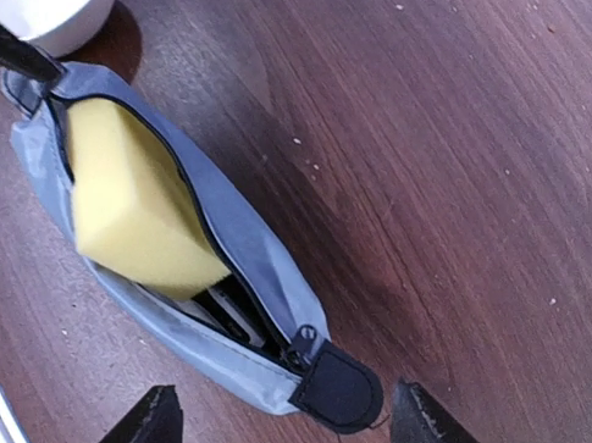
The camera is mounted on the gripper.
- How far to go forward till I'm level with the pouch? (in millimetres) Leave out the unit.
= 78
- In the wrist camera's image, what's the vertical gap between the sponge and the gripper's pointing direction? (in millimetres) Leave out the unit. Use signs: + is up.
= +27
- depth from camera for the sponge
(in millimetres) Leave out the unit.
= 136
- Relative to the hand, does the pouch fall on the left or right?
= left
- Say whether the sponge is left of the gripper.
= yes
